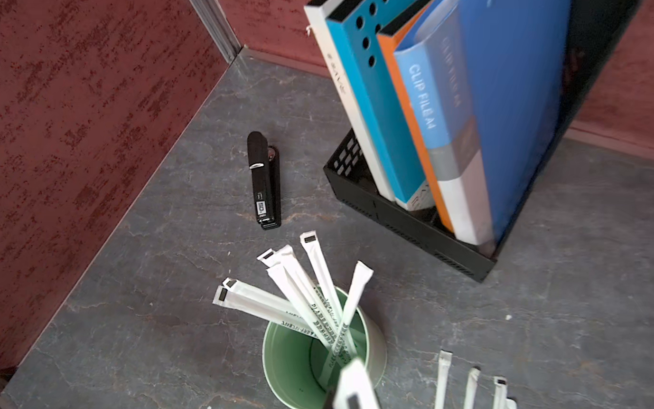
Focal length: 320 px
1. Which is more close to camera, the surface at x=378, y=80 or the surface at x=311, y=65?
surface at x=378, y=80
2. Can you tell if the surface at x=301, y=159 is closer to the camera than the surface at x=178, y=65?
Yes.
3. Would you say the surface at x=269, y=366 lies more than 63 centimeters from where the camera is?
No.
4. how far away is the surface at x=59, y=205 from the camera in this shot
Measure in centimeters.
59.2
